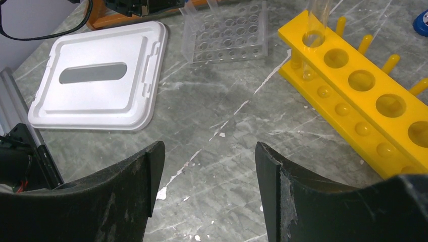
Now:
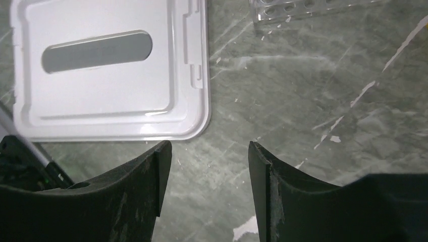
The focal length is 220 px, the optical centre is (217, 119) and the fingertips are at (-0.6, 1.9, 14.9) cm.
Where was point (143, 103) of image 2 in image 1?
[111, 104]
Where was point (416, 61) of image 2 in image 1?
[271, 90]
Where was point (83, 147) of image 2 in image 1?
[67, 134]
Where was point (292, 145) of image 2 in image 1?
[196, 138]
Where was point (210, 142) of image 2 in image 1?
[148, 134]
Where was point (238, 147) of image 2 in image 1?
[164, 138]
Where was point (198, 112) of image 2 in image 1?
[142, 112]
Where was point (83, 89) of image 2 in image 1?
[78, 94]
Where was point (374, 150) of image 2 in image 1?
[244, 143]
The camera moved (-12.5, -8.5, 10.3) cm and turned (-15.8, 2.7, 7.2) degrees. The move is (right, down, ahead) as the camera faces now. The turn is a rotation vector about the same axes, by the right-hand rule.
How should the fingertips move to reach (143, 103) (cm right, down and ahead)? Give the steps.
In image 1: (111, 104)
Lens distortion: small
With the camera's turn undone = (111, 104) rotated by (15.8, -2.7, -7.2) degrees = (87, 55)
Disparity in x = 87 − 143 = -56 px
Pixels from centre = 87 − 217 = -130 px
Depth = (focal length × move right − pixels from centre × move ahead) / disparity = (220 × (-12.5) − (-130) × 10.3) / (-56) = (-2750 − (-1339)) / (-56) = -1411 / (-56) = 25.2 cm
Right of the camera = (x − centre x) × depth / focal length = (143 − 217) × 25.2 / 220 = -8.5 cm
Down from the camera = (y − centre y) × depth / focal length = (103 − 119) × 25.2 / 220 = -1.8 cm
Offset = (right, down, depth) − fingertips = (-8.5, -1.8, 25.2) − (-0.6, 1.9, 14.9) = (-7.9, -3.7, 10.3) cm
Between the fingers? no
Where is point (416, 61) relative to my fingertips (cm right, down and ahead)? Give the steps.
In image 1: (271, 90)
Lens distortion: small
With the camera's turn undone = (271, 90) rotated by (15.8, -2.7, -7.2) degrees = (256, 18)
Disparity in x = 256 − 416 = -160 px
Pixels from centre = 256 − 217 = 39 px
Depth = (focal length × move right − pixels from centre × move ahead) / disparity = (220 × (-12.5) − 39 × 10.3) / (-160) = (-2750 − 401.7) / (-160) = -3151.7 / (-160) = 19.7 cm
Right of the camera ≈ 18.0 cm
Down from the camera ≈ -5.3 cm
Offset = (right, down, depth) − fingertips = (18.0, -5.3, 19.7) − (-0.6, 1.9, 14.9) = (18.6, -7.2, 4.8) cm
Between the fingers? no
